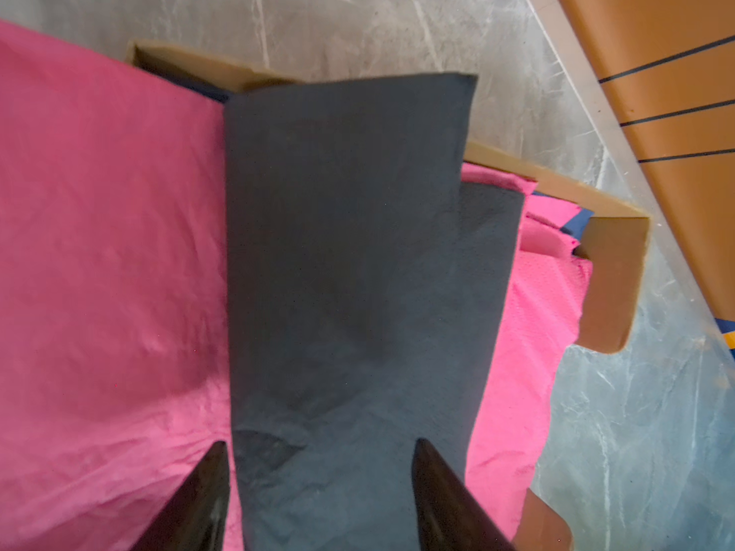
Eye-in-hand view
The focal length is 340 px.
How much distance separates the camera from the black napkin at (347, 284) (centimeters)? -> Approx. 10.4 cm.
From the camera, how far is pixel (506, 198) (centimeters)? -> Approx. 13.5 cm.
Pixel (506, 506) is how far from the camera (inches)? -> Approx. 7.3 in.
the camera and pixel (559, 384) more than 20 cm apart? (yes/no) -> Yes.
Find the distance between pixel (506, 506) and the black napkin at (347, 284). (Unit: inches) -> Approx. 6.1 in.
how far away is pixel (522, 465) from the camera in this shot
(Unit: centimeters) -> Approx. 18.4 cm.
